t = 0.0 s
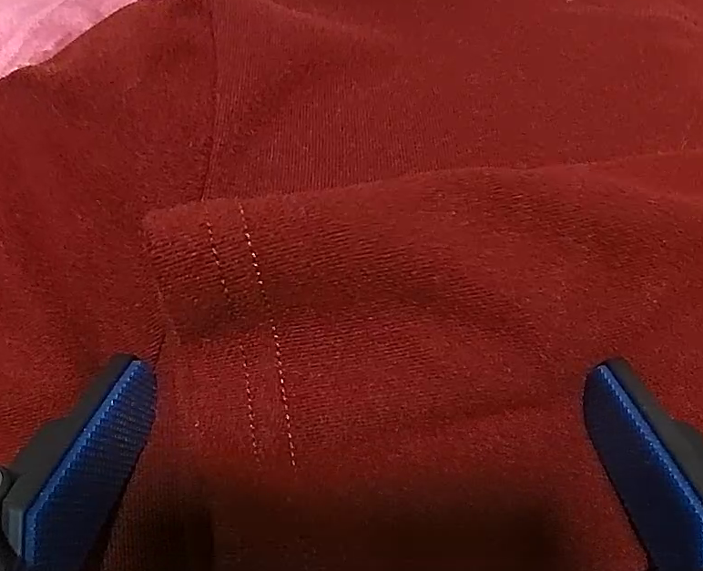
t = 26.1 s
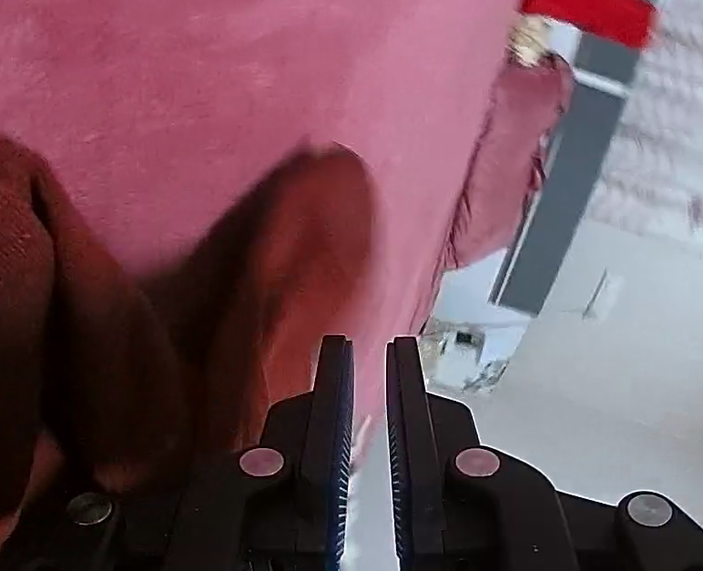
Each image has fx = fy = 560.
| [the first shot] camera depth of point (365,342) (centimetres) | 12 |
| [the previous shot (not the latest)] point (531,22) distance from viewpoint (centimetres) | 19 |
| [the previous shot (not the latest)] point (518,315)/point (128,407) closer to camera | point (128,407) |
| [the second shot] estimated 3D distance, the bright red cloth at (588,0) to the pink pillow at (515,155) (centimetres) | 50 |
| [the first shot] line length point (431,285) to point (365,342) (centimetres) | 2 |
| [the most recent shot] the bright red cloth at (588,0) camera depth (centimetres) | 130 |
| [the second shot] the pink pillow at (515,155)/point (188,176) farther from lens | pink pillow at (515,155) |
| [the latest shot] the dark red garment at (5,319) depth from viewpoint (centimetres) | 7 |
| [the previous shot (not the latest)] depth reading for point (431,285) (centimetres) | 12 |
